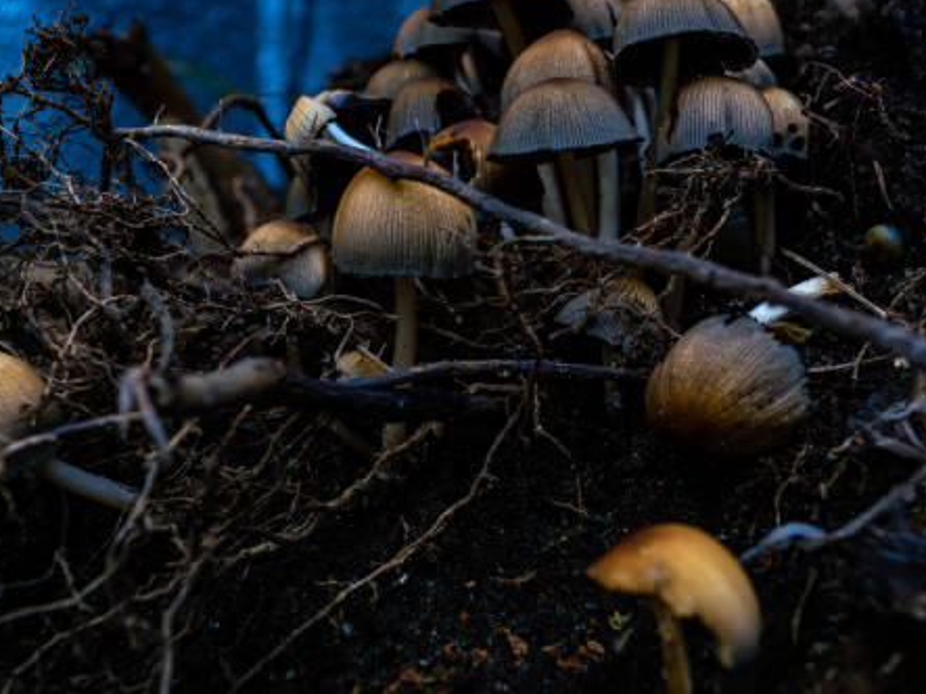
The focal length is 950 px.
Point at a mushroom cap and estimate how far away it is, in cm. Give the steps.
Location: (688, 582)
Opposite edges: (619, 542), (759, 628)
Apparent size = √((759 - 619)² + (628 - 542)²) = 164 px
Physical size ≈ 2.1 cm
Distance = focal length · physical size / apparent size = 950 · 2.1 / 164 = 12.2 cm
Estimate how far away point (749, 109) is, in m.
0.190
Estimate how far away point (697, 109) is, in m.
0.193
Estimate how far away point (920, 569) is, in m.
0.123
